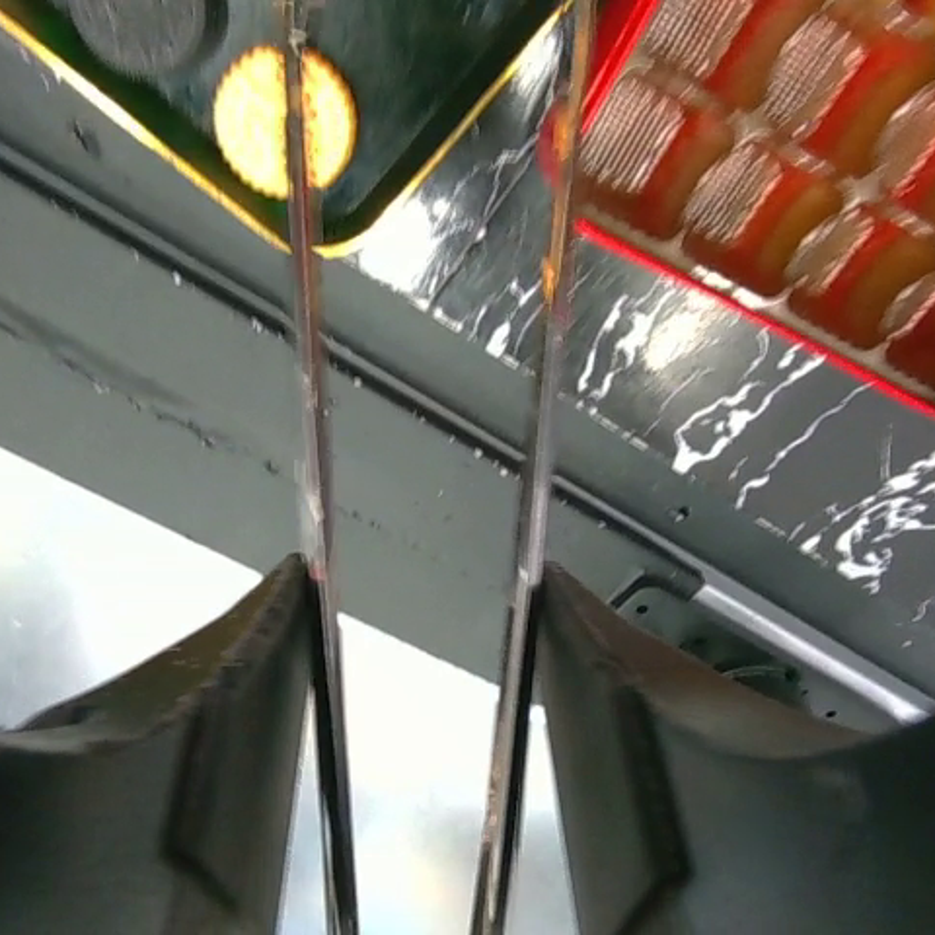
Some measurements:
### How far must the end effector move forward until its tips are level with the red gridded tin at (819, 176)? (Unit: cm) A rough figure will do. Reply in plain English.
18 centimeters more.

